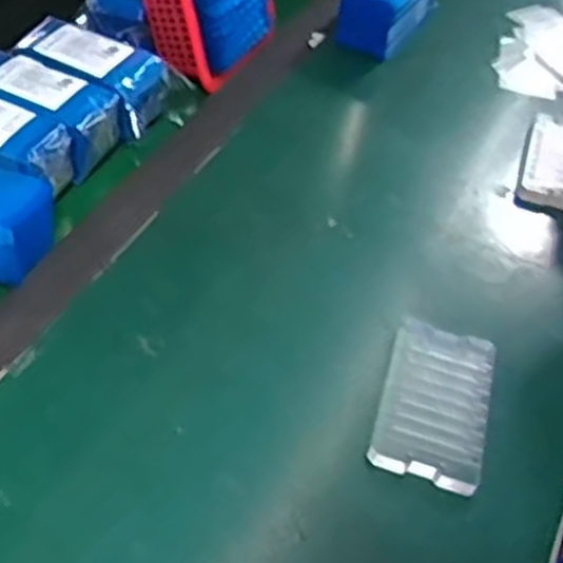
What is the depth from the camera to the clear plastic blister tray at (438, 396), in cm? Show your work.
Edges: (477, 337), (438, 488)
Physical size parallel to the image plane ≈ 10.4 cm
Size in the image = √((477 − 438)² + (488 − 337)²) = 156 px
Focal length ≈ 850 px
Depth = focal length × physical size ÷ size in the image = 850 × 10.4 ÷ 156 = 56.7 cm
